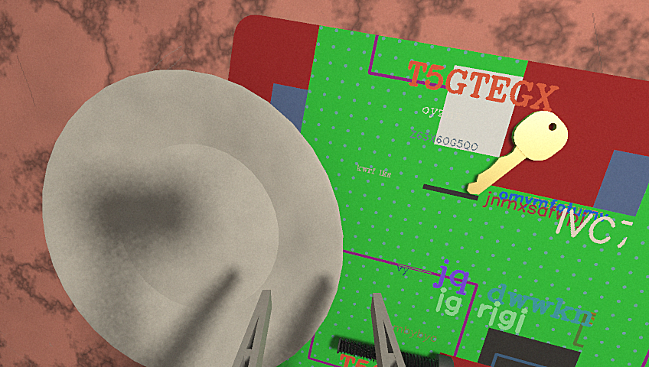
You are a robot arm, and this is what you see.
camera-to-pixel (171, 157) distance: 22.4 cm
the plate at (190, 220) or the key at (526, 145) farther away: The plate
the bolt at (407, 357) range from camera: 21.5 cm
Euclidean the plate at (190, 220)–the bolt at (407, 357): 15.6 cm
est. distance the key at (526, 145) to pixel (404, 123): 6.3 cm
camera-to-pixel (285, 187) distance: 20.8 cm
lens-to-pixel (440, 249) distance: 20.9 cm
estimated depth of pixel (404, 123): 19.9 cm
